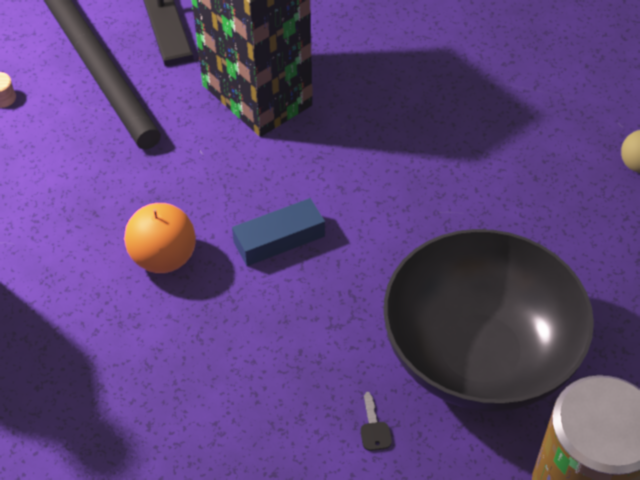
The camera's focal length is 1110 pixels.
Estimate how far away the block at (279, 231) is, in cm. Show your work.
Physical size ~ 7.8 cm
Edge pixels: (236, 247), (321, 216)
Size in pixels = sqrt((321 - 236)**2 + (247 - 216)**2) = 90 px
Depth = focal length * physical size / size in pixels = 1110 * 7.8 / 90 = 96.2 cm
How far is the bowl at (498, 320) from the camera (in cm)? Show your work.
Physical size ~ 16.0 cm
Edge pixels: (385, 320), (592, 320)
Size in pixels = 592 - 385 = 207 px
Depth = focal length * physical size / size in pixels = 1110 * 16.0 / 207 = 85.8 cm
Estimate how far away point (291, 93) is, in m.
1.04
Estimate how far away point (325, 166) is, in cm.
102.9
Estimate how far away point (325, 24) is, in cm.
114.8
